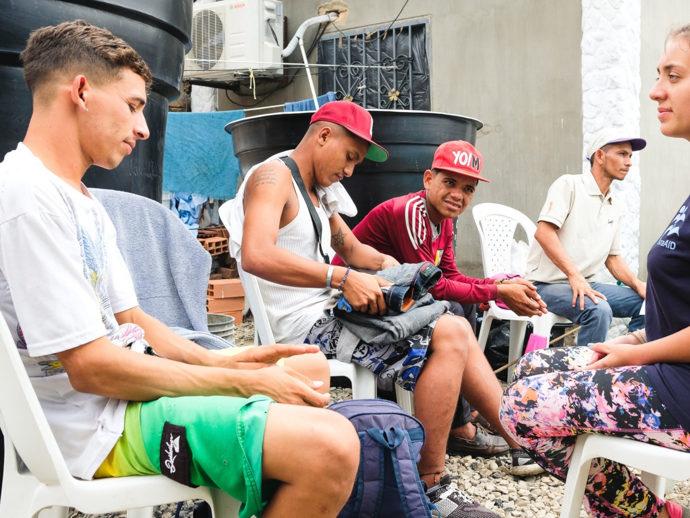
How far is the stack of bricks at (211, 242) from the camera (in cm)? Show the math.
Edges: (197, 236), (229, 236)
Real span ≈ 29.7 cm
Span in pixels = 229 - 197 = 32 px
Focal length ≈ 640 px
Depth = focal length × real span / span in pixels = 640 × 29.7 / 32 = 594.0 cm
